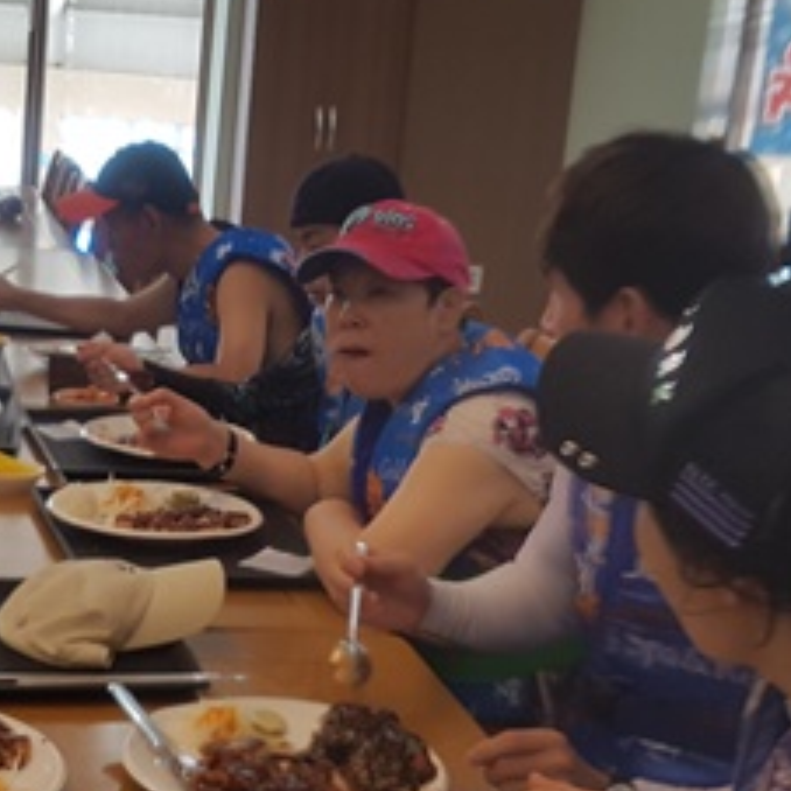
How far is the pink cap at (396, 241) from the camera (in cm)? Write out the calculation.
Edge pixels: (300, 262), (472, 272)
Actual size ≈ 22.2 cm
Size in pixels = sqrt((472 - 300)^2 + (272 - 262)^2) = 172 px
Focal length ≈ 1680 px
Depth = focal length * actual size / size in pixels = 1680 * 22.2 / 172 = 216.8 cm
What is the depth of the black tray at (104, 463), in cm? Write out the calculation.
Edge pixels: (34, 423), (191, 481)
Actual size ≈ 24.6 cm
Size in pixels = sqrt((191 - 34)^2 + (481 - 423)^2) = 167 px
Depth = focal length * actual size / size in pixels = 1680 * 24.6 / 167 = 247.5 cm
